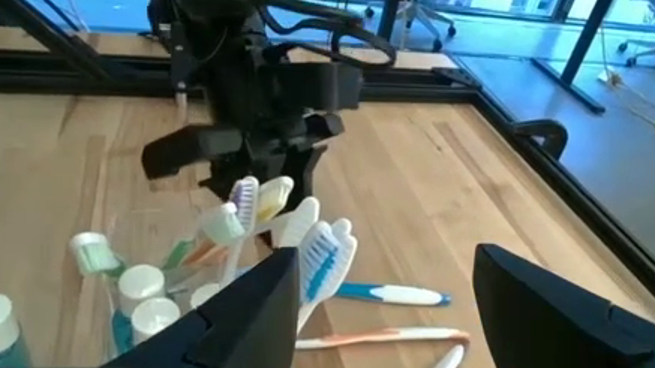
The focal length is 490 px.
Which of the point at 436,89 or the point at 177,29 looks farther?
the point at 436,89

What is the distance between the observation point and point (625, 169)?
241.6cm

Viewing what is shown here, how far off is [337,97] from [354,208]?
191 mm

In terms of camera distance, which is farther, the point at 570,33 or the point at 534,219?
the point at 570,33

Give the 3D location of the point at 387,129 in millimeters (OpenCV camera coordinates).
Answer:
(77, -70, 615)

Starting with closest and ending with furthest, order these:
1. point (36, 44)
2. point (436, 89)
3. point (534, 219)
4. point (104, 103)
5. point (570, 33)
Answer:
point (534, 219), point (104, 103), point (36, 44), point (436, 89), point (570, 33)

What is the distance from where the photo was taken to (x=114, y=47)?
649 millimetres

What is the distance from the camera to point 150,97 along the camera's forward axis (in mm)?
581

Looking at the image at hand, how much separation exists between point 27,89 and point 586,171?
2414 millimetres

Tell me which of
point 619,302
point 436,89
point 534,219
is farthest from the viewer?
point 436,89

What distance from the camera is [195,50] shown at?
33.3 cm

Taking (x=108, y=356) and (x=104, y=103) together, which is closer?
(x=108, y=356)

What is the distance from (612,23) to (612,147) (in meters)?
1.813

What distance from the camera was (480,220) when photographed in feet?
1.635

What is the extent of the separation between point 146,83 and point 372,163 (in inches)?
11.10

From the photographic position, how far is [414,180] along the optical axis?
1.759 feet

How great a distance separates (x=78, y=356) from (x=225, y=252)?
0.154m

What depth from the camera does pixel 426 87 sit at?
704 millimetres

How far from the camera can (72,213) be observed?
41.7 cm

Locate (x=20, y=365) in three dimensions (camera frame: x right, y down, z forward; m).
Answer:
(-0.158, 0.094, 0.255)

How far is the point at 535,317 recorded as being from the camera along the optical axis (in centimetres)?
7.7

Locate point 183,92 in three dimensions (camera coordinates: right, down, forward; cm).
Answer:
(-17.0, -10.9, 58.1)

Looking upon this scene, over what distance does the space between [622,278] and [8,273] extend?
0.528 meters
